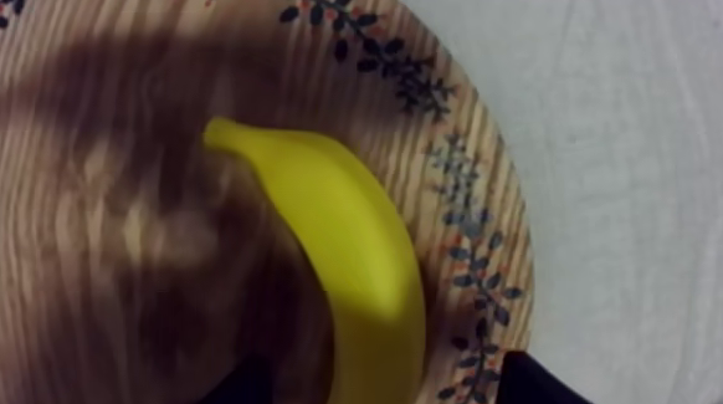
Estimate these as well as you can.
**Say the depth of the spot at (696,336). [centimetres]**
roughly 22.8 cm

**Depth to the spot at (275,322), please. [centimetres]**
roughly 18.6 cm

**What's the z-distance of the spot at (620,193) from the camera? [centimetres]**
roughly 20.9 cm

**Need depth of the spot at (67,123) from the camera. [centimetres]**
roughly 16.7 cm

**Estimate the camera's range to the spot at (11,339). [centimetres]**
roughly 17.4 cm

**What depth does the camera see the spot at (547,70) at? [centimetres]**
roughly 19.8 cm

